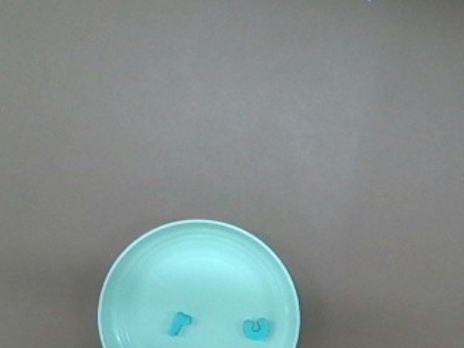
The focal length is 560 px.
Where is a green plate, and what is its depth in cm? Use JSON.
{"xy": [183, 291], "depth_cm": 56.3}
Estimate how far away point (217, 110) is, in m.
0.55
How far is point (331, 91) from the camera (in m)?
0.54
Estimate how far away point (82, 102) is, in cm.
54.5
